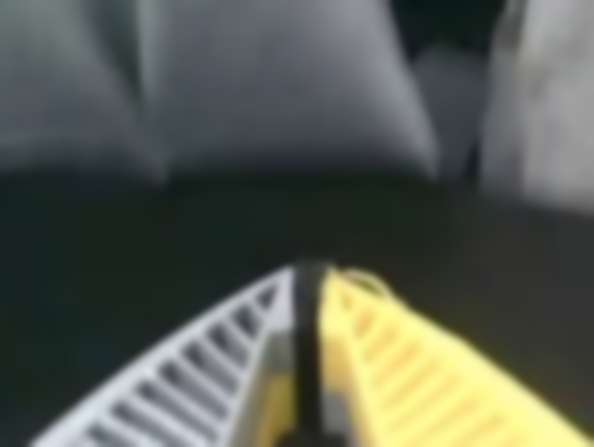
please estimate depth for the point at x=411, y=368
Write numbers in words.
eleven centimetres
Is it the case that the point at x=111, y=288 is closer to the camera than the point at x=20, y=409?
no
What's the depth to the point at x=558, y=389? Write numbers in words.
thirty-six centimetres
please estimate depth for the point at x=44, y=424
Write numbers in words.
thirty-four centimetres
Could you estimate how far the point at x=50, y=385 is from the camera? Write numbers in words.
thirty-six centimetres
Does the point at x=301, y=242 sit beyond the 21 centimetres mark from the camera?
yes
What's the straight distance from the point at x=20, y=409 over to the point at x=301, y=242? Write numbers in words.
fourteen centimetres
